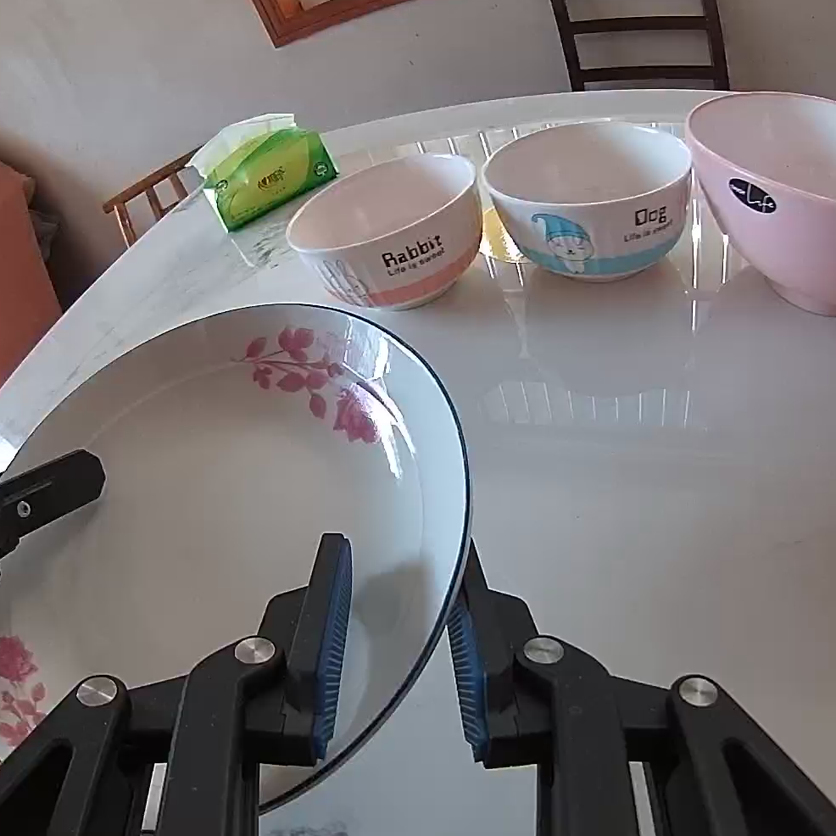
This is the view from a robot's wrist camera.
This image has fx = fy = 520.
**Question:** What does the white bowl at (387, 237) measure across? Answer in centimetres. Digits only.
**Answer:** 9.6

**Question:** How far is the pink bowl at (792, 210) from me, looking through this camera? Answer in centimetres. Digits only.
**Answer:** 14.0

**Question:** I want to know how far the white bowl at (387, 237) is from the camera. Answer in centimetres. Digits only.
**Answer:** 24.2

